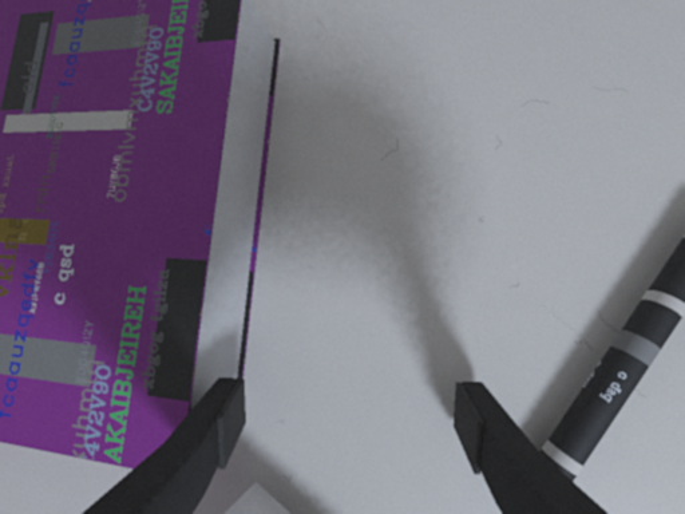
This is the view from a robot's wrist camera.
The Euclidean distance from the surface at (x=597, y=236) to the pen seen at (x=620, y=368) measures 4 centimetres.
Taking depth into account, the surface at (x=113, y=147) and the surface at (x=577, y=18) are 16 centimetres apart.
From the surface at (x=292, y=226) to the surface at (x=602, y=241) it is 10 centimetres.
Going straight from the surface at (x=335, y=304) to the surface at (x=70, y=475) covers 12 centimetres.
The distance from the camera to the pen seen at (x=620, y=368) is 10 centimetres.
